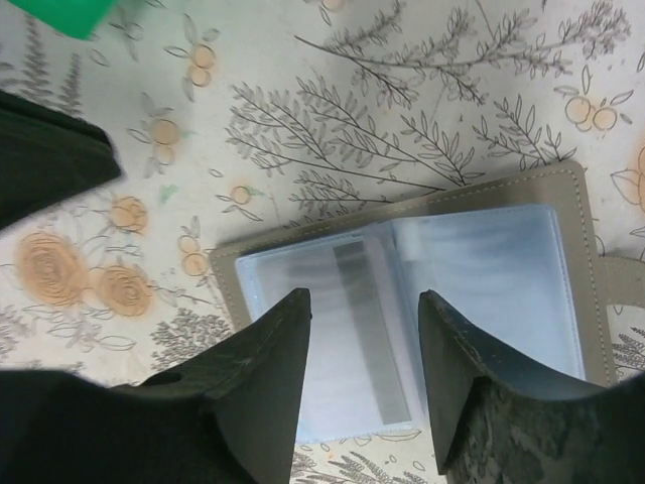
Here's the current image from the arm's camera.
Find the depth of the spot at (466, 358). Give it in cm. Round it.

8 centimetres

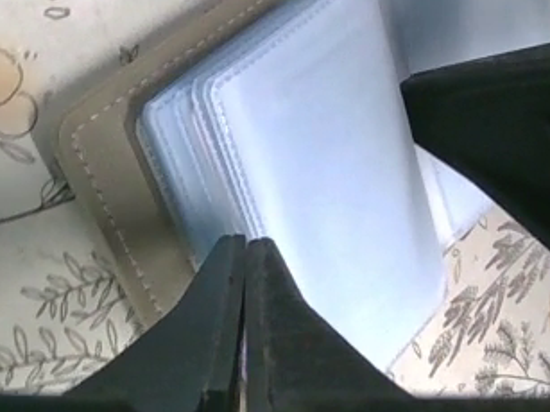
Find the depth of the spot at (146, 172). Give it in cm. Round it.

15 centimetres

